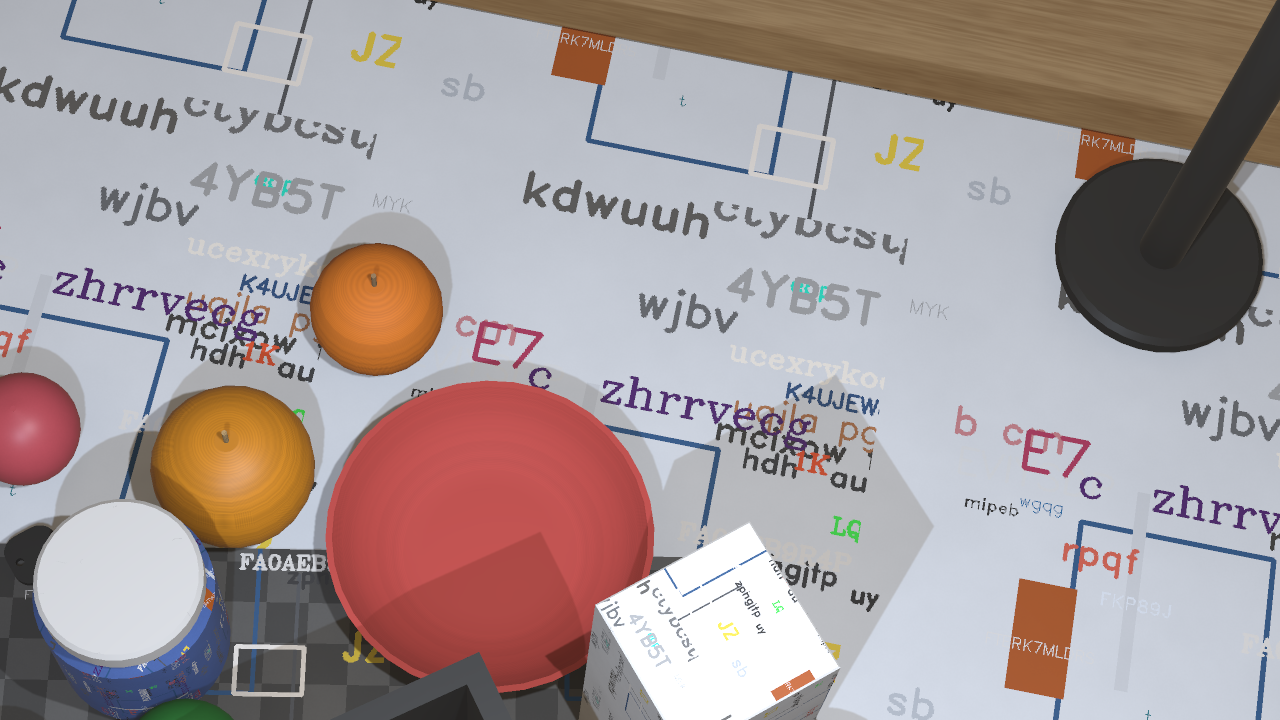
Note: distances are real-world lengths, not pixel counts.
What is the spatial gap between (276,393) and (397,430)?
72mm

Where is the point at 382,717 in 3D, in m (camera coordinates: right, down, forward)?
(-0.103, 0.142, 1.016)

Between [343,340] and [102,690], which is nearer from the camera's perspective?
[102,690]

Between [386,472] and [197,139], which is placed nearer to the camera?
[386,472]

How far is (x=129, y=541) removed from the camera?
1110 millimetres

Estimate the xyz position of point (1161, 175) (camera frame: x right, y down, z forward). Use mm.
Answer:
(267, -94, 1307)

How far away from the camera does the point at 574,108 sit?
4.323 feet

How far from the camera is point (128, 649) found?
1.092 m

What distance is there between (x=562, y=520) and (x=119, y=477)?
0.214m

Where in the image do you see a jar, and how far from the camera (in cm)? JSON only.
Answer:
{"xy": [130, 607], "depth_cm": 109.9}

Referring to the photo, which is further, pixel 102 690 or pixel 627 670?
pixel 102 690

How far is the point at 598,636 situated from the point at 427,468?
0.701 feet

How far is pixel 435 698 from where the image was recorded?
1021mm

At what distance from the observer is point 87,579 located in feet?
3.618

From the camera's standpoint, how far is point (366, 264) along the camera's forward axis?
1.214 m

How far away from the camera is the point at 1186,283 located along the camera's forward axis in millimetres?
1284

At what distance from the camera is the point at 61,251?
1270 mm

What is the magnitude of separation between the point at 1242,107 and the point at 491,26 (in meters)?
0.404
